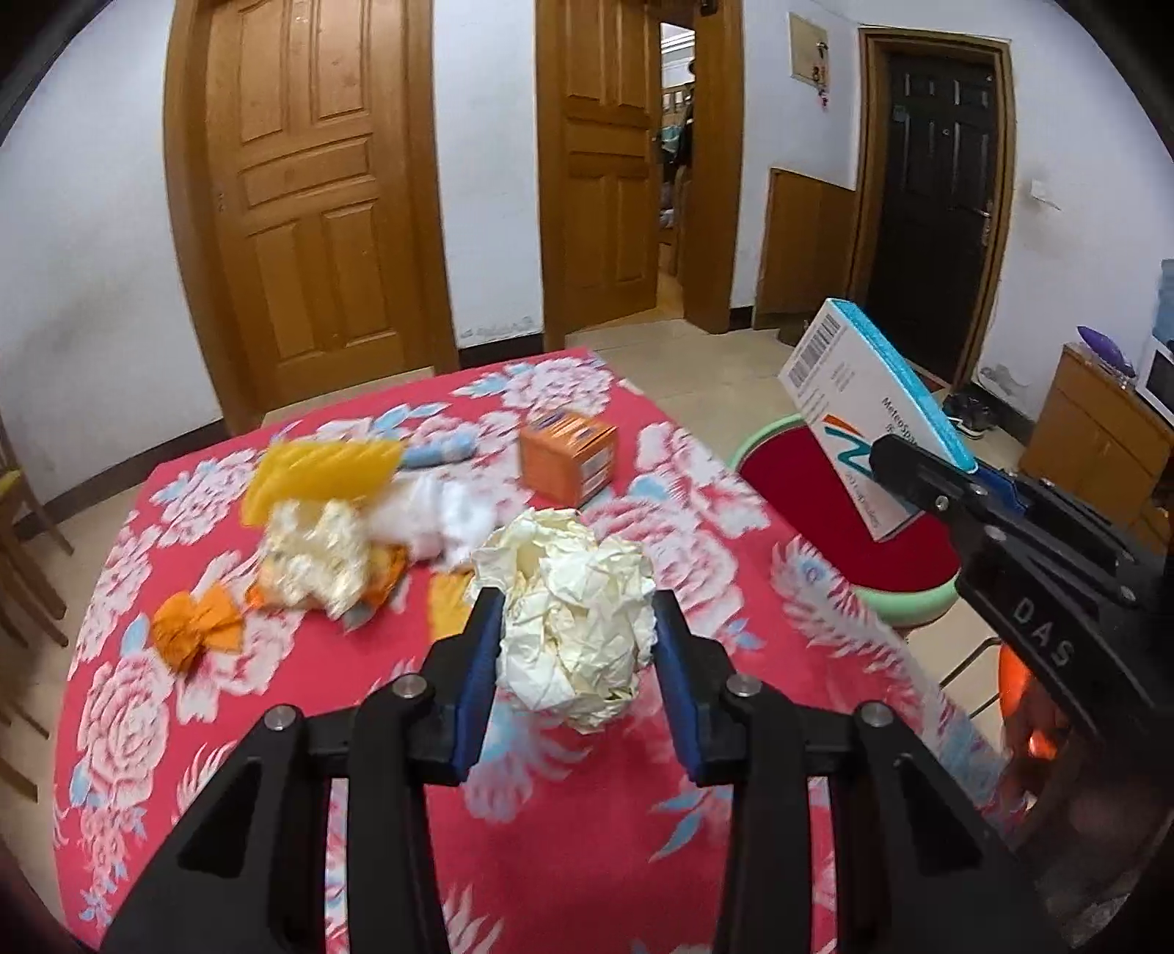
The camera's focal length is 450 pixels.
Q1. Identify the one closer to the camera: the floral tablecloth near (232, 700) or the crumpled paper ball near (577, 617).
A) the floral tablecloth
B) the crumpled paper ball
A1. B) the crumpled paper ball

Q2. What's the minimum gripper opening that fits around the crumpled paper ball near (577, 617)?
A) 2.4cm
B) 3.6cm
C) 1.6cm
D) 5.4cm
A2. B) 3.6cm

Q3. Tell me the distance between the crumpled paper ball near (577, 617) and the floral tablecloth near (232, 700).
A) 10.6cm
B) 21.6cm
A3. B) 21.6cm

